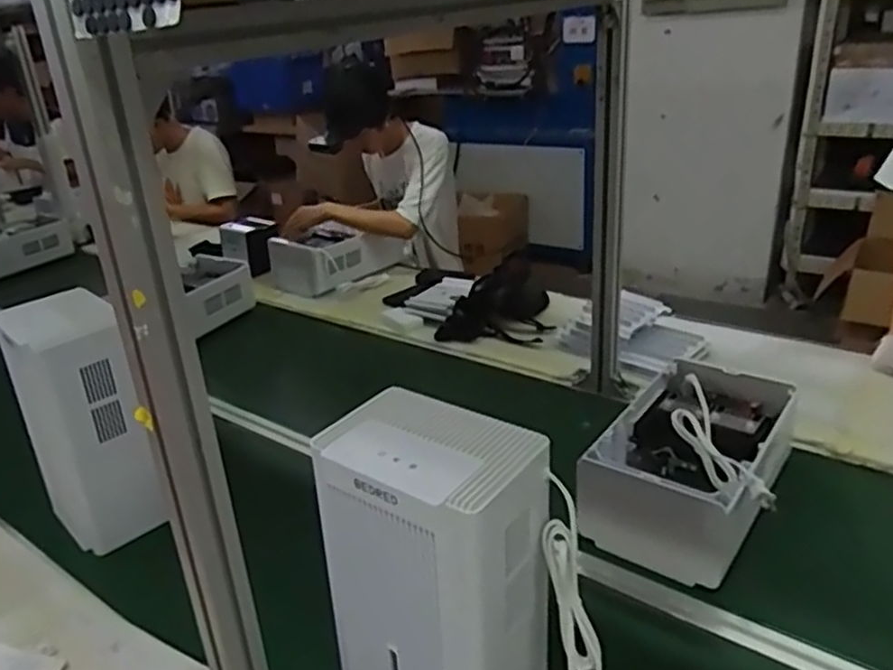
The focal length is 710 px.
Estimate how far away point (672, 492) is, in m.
0.969
